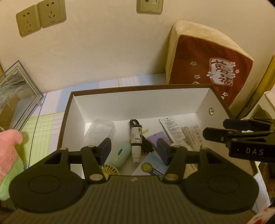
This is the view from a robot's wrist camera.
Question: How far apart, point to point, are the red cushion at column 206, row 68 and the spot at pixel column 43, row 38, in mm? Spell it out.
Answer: Four hundred eighty millimetres.

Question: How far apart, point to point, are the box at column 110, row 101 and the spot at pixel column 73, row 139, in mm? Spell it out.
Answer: One hundred sixteen millimetres.

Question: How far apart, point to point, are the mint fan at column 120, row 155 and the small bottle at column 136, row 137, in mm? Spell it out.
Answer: Fifty-one millimetres.

